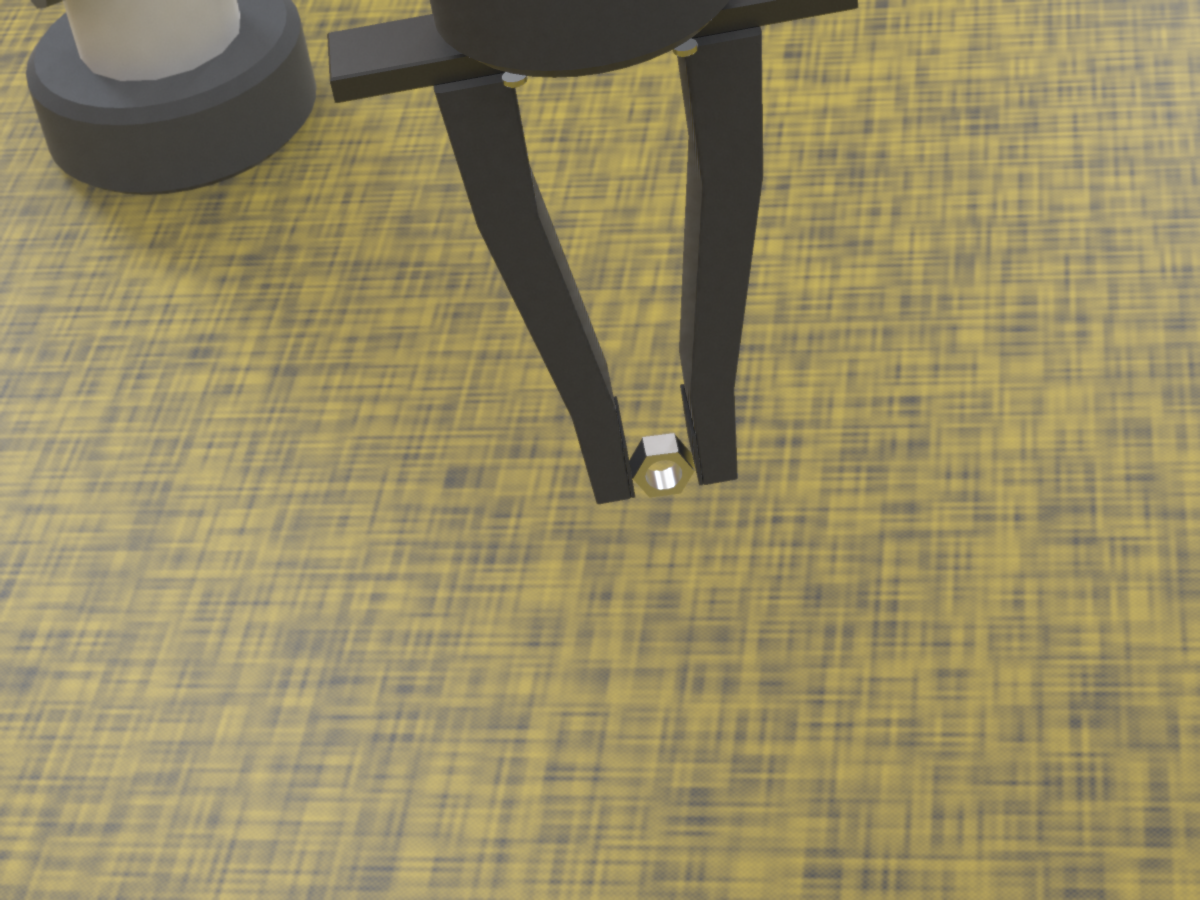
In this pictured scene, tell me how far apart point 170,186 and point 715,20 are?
37.9cm

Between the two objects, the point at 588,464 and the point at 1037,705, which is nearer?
the point at 588,464

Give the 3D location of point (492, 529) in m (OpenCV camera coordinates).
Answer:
(-0.030, 0.022, 0.715)

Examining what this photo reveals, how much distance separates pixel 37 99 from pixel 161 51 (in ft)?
0.157

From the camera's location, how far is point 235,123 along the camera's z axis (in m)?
0.850

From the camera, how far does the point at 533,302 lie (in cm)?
55.1

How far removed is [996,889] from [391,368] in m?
0.268

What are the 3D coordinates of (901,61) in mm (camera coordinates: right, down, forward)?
(102, -131, 866)

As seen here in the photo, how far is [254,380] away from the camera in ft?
2.559

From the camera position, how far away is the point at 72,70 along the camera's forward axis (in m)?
0.863

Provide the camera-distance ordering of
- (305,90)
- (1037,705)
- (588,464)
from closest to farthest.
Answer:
1. (588,464)
2. (1037,705)
3. (305,90)

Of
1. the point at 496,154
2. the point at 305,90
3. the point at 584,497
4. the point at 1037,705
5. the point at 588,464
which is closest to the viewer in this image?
the point at 496,154

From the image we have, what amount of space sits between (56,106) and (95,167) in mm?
24

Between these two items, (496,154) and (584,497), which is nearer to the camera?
(496,154)

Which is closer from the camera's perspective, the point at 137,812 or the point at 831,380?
the point at 137,812

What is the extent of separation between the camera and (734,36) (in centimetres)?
51.7

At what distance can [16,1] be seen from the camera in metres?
0.976

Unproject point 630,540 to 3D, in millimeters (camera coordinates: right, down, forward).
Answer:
(8, 25, 704)

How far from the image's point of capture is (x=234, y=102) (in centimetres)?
84.6

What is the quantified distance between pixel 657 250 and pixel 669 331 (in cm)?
4.1

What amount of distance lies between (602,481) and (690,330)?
0.139ft

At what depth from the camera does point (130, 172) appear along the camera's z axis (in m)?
0.854

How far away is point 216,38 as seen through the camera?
2.806 ft
